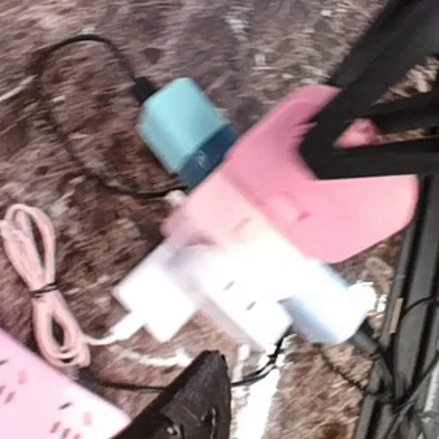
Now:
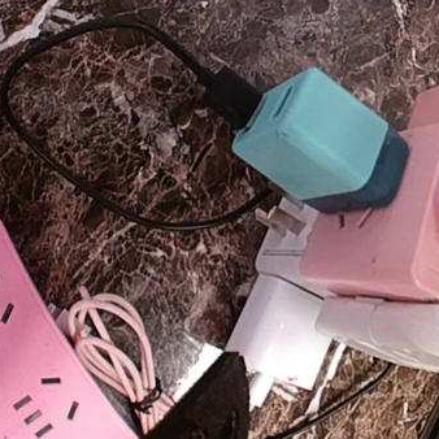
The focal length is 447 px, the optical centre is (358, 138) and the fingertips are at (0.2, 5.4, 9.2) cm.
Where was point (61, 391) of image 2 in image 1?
[11, 367]
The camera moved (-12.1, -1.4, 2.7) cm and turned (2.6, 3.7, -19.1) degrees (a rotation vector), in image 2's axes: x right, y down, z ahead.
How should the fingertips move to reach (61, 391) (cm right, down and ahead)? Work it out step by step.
Same point in image 1: (11, 367)
Lens distortion: too large to triangulate
Depth by eye: about 11.4 cm
Right of the camera: about -10.4 cm
Down from the camera: about 8.8 cm
From the fingertips = (right, down, depth) - fingertips = (-10.4, 8.8, 11.4) - (0.2, 5.4, 9.2) = (-10.6, 3.4, 2.2) cm
If I closed now, would that point be between the fingertips? no
